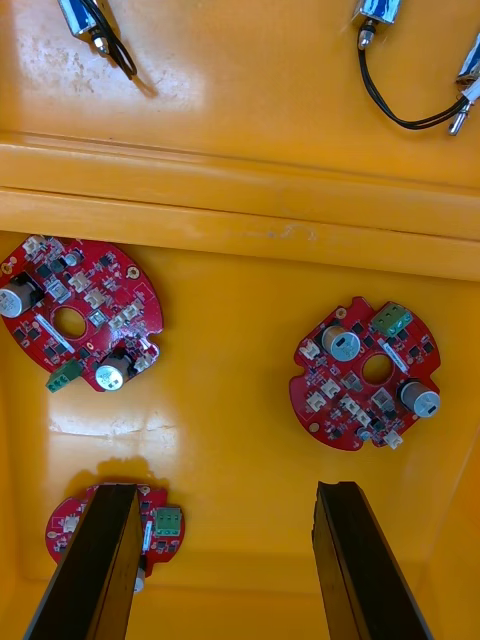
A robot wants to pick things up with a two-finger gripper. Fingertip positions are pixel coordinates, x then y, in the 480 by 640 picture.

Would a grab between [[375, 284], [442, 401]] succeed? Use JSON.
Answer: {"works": true}

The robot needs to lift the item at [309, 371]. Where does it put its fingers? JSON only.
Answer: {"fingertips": [[299, 437], [435, 374]]}

